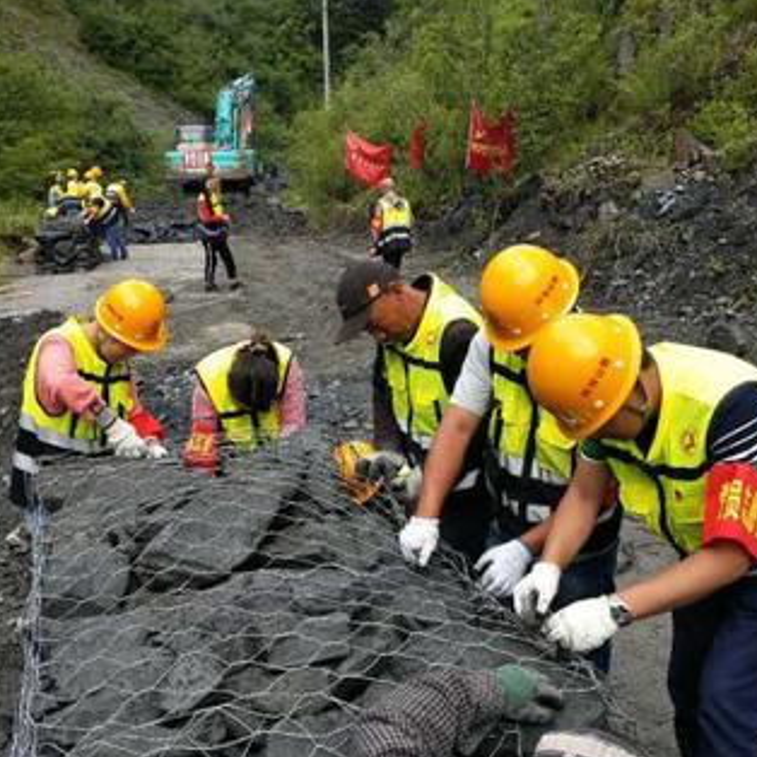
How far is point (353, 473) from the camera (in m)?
3.174
